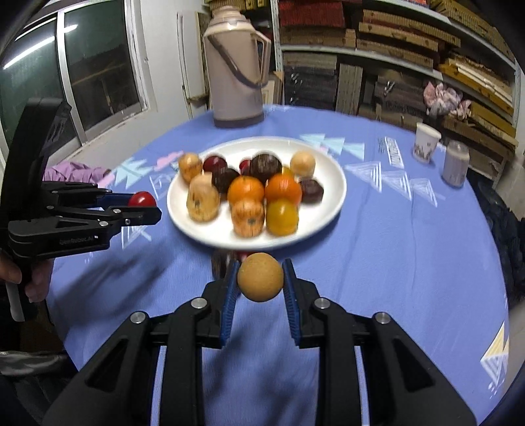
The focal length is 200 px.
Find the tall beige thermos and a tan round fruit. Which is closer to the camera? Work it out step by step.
Tall beige thermos: at (236, 66), depth ~ 40.1 cm
Tan round fruit: at (260, 277), depth ~ 10.2 cm
Compare the depths: 10.2 < 40.1
Closer to the camera: tan round fruit
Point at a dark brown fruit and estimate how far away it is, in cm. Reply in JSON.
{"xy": [219, 262], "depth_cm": 18.1}
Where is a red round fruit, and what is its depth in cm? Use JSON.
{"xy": [142, 198], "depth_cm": 17.0}
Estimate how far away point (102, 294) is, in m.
0.185
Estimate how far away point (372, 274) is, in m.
0.192
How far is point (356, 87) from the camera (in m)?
1.045
